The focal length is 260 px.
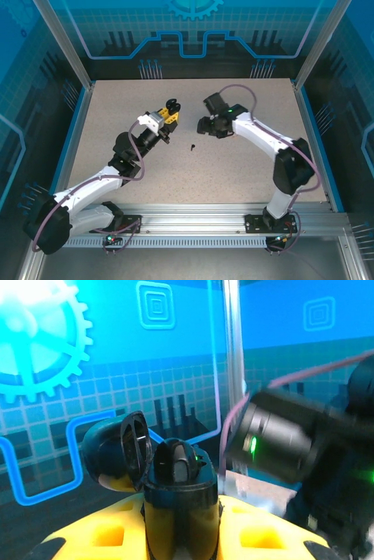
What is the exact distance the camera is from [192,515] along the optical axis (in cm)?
6.3

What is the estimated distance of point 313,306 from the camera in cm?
66.5

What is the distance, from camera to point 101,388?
588 mm

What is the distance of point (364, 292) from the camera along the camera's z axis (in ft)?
1.917

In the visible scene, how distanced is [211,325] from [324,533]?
714mm

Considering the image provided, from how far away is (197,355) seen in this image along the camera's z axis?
776mm

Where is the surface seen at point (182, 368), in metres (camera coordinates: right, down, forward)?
(-0.014, -0.149, 0.743)

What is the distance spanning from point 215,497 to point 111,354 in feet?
1.920

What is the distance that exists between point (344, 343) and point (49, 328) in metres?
0.671

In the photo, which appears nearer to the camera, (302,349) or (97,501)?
(97,501)

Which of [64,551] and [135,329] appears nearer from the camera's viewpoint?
[64,551]

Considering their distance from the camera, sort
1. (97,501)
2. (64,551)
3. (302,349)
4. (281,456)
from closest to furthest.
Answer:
(64,551) → (281,456) → (97,501) → (302,349)

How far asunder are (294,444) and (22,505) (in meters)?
0.530

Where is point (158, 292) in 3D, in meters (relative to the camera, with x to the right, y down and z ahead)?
(-0.074, -0.330, 0.663)

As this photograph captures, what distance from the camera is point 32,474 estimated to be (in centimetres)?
50.6

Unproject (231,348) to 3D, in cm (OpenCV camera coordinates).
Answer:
(14.3, -23.3, 84.7)

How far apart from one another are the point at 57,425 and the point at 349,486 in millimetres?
517

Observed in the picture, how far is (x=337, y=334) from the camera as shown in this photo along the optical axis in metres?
0.642

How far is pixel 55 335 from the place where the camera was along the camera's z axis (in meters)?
0.511

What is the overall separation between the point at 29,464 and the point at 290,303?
29.38 inches

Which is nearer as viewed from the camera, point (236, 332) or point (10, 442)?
point (10, 442)

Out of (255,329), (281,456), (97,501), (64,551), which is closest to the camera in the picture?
(64,551)

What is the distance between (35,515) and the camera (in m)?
0.516
